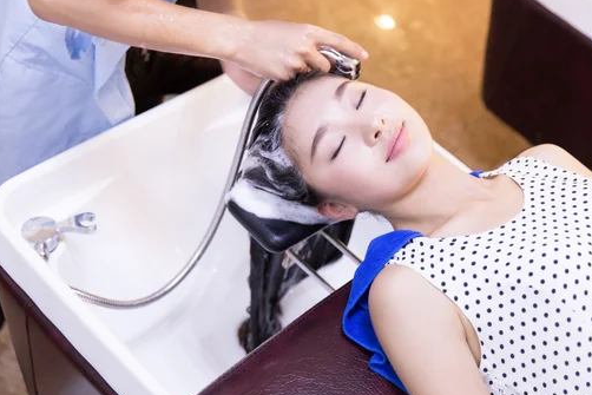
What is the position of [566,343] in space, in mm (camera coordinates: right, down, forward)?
(386, 208, 1118)

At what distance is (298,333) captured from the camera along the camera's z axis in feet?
3.97

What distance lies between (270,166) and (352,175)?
0.16 m

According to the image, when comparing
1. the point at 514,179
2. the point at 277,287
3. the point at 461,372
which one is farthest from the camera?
the point at 277,287

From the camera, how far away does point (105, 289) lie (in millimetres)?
1511

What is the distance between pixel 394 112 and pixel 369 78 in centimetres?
134

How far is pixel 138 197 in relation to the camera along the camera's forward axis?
156 cm

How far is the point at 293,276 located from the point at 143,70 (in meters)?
0.52

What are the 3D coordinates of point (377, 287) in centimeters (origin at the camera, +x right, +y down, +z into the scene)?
(12, 13, 116)

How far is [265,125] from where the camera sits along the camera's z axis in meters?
1.35

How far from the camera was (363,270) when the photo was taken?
1.23 m

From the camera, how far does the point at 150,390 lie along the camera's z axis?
118 cm

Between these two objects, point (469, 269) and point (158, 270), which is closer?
point (469, 269)

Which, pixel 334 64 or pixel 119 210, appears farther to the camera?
pixel 119 210

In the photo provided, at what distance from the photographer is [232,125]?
165 centimetres

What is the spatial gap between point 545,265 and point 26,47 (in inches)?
37.1

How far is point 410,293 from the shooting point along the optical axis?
1144 millimetres

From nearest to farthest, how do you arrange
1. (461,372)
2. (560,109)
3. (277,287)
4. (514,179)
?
(461,372) < (514,179) < (277,287) < (560,109)

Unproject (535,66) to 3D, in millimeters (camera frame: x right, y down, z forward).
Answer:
(633, -345, 2084)

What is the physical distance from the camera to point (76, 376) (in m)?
1.34

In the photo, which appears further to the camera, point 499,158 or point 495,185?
point 499,158

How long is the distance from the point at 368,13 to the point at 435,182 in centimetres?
159

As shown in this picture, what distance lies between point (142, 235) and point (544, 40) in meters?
1.13
